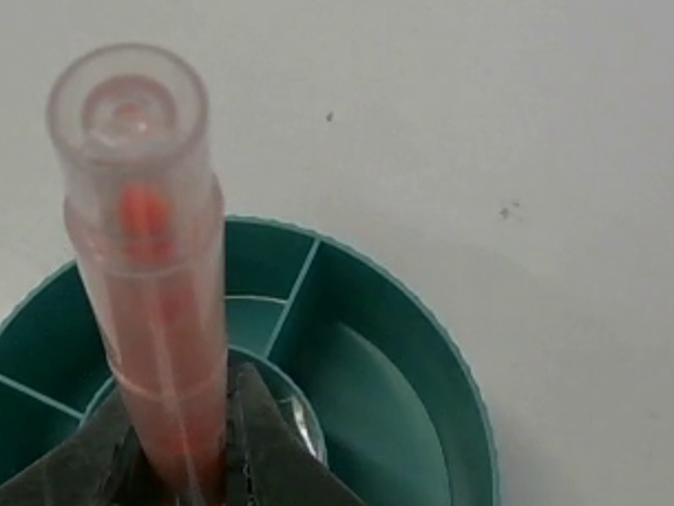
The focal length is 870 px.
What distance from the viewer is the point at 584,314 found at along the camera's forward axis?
0.340m

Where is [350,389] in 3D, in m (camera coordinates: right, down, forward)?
(0.004, 0.046, 0.293)

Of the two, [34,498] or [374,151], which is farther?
[374,151]

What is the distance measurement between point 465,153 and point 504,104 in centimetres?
2.8

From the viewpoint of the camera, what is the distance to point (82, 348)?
26.2cm

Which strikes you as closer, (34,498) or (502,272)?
(34,498)

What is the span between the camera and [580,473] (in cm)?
31.9

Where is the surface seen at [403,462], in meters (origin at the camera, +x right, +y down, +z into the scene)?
(0.021, 0.068, 0.284)

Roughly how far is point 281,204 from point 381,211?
0.040 m

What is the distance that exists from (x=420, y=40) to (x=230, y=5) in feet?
0.280

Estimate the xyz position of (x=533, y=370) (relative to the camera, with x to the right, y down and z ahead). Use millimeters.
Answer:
(72, 44, 332)

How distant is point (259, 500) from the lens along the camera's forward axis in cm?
8.6

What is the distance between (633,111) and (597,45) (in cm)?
3.3

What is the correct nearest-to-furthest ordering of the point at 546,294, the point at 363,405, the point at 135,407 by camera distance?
the point at 135,407 < the point at 363,405 < the point at 546,294

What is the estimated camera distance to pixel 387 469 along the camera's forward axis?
284 millimetres

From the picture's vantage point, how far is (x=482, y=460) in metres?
0.235

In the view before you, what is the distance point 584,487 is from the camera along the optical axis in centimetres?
31.8

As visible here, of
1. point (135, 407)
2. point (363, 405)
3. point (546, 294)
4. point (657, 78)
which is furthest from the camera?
point (657, 78)

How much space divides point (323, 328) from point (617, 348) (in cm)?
11.6

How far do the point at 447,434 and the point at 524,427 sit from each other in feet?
0.210

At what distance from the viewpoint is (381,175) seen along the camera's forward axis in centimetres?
35.9

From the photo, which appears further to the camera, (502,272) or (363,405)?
(502,272)

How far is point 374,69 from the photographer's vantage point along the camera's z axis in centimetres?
37.6
